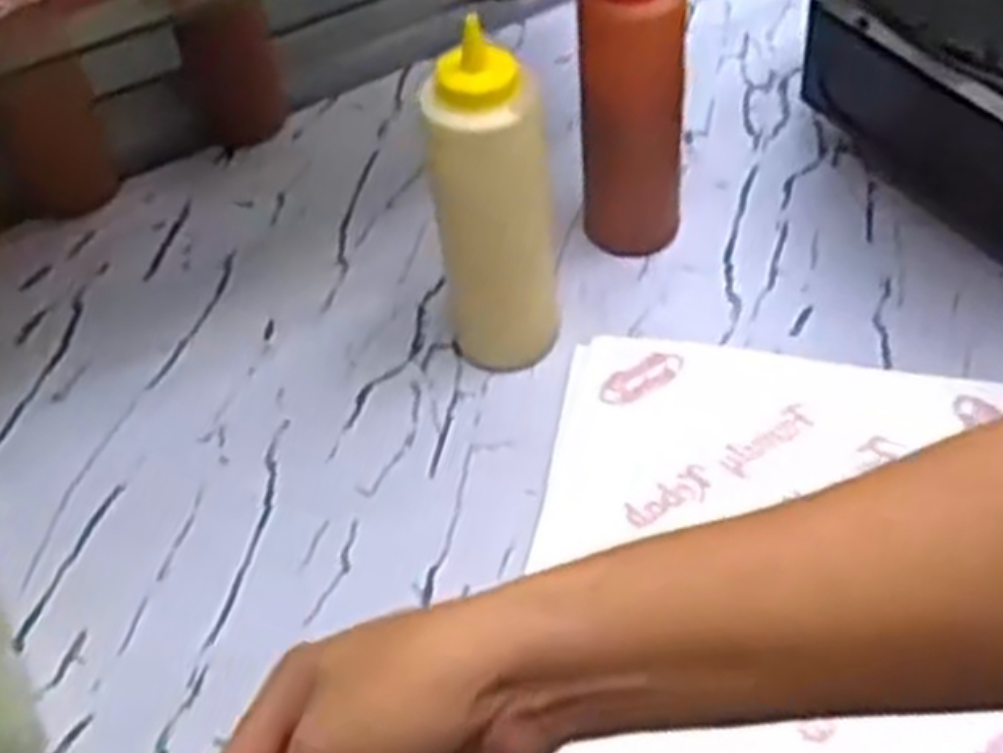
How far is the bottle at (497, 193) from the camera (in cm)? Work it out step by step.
Edges: (468, 14), (516, 371)
Physical span ≈ 19.0 cm
Span in pixels = sqrt((516 - 468)^2 + (371 - 14)^2) = 360 px
Focal length ≈ 1290 px
Depth = focal length * physical span / span in pixels = 1290 * 19.0 / 360 = 68.1 cm
